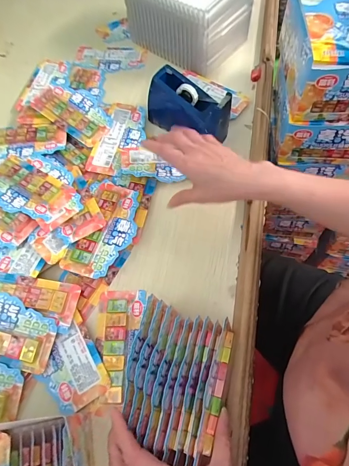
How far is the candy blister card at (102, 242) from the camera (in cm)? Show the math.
Edge pixels: (125, 188), (86, 277)
True size ~ 13.7 cm
Size in pixels = sqrt((125 - 86)**2 + (277 - 188)**2) = 97 px
Focal length ~ 320 px
Depth = focal length * true size / size in pixels = 320 * 13.7 / 97 = 45.2 cm
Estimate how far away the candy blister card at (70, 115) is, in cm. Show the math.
Edge pixels: (41, 91), (103, 134)
True size ~ 13.1 cm
Size in pixels = sqrt((103 - 41)**2 + (134 - 91)**2) = 75 px
Depth = focal length * true size / size in pixels = 320 * 13.1 / 75 = 55.9 cm
